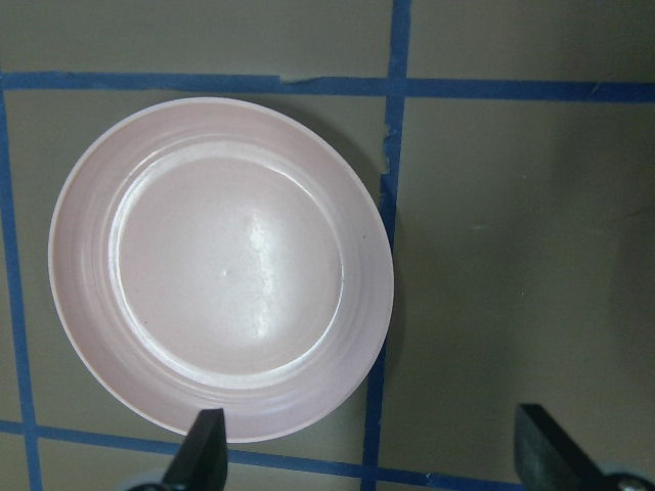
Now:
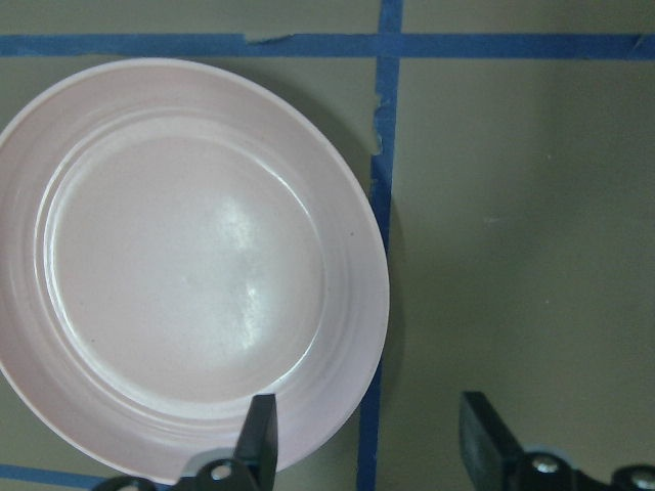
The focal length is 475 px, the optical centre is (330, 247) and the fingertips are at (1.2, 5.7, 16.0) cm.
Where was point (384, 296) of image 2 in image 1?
[389, 288]
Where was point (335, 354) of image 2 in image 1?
[348, 336]
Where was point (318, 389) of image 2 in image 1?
[334, 364]
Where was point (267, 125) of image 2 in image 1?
[297, 149]
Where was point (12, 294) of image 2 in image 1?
[83, 282]
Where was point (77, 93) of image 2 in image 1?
[146, 122]
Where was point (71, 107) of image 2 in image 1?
[139, 133]
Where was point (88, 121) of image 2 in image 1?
[152, 143]
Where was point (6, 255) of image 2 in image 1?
[79, 250]
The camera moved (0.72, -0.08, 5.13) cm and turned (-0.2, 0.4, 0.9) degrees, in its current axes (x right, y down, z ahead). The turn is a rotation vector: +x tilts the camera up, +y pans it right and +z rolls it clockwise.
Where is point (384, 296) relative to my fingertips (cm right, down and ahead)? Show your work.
In image 1: (389, 288)
Lens distortion: small, but there's too little parallax to triangulate reliably
Estimated depth ≈ 20.9 cm
Right of the camera = (x − centre x) × depth / focal length = (384 − 330) × 20.9 / 475 = 2.4 cm
Down from the camera = (y − centre y) × depth / focal length = (296 − 247) × 20.9 / 475 = 2.2 cm
From the fingertips = (right, down, depth) − fingertips = (2.4, 2.2, 20.9) − (1.2, 5.7, 16.0) = (1.2, -3.5, 4.9) cm
Is that point where the fingertips would close? no
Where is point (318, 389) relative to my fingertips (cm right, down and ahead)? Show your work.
In image 1: (334, 364)
Lens distortion: small
With the camera's turn undone = (334, 364) rotated by (0.2, -0.4, -0.9) degrees = (333, 362)
Parallax in y = 362 − 389 = -27 px
Pixels from centre = 362 − 247 = 115 px
Depth = (focal length × move down − pixels from centre × move ahead) / parallax = (475 × (-0.08) − 115 × 5.13) / (-27) = (-38 − 589.95) / (-27) = -627.95 / (-27) = 23.3 cm
Right of the camera = (x − centre x) × depth / focal length = (318 − 330) × 23.3 / 475 = -0.6 cm
Down from the camera = (y − centre y) × depth / focal length = (389 − 247) × 23.3 / 475 = 7.0 cm
From the fingertips = (right, down, depth) − fingertips = (-0.6, 7.0, 23.3) − (1.2, 5.7, 16.0) = (-1.8, 1.3, 7.3) cm
Is that point where the fingertips would close? no
